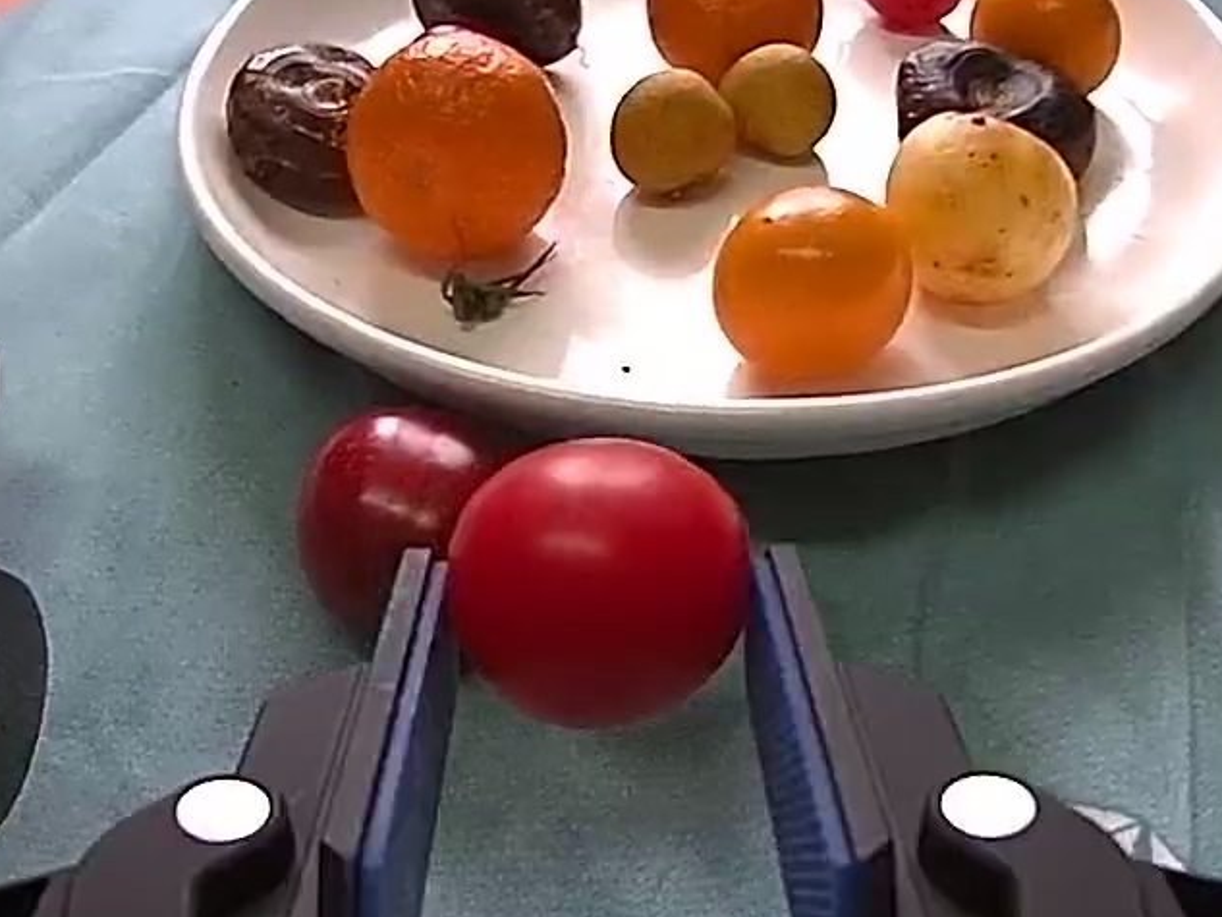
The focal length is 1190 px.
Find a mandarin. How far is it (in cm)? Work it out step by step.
Pixel: (458, 145)
Opposite edges: (377, 225), (536, 67)
Size in the image = √((536 - 377)² + (225 - 67)²) = 224 px
Actual size ≈ 4.5 cm
Distance from the camera = focal length × actual size / size in the image = 1190 × 4.5 / 224 = 23.9 cm
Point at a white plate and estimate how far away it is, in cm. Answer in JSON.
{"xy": [620, 344], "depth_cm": 23.3}
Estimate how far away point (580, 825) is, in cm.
16.0
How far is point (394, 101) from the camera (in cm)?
23.5
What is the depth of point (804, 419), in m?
0.18
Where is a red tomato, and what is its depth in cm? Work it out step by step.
Pixel: (599, 597)
Opposite edges: (450, 583), (748, 583)
Size in the image = 748 - 450 = 298 px
Actual size ≈ 2.9 cm
Distance from the camera = focal length × actual size / size in the image = 1190 × 2.9 / 298 = 11.6 cm
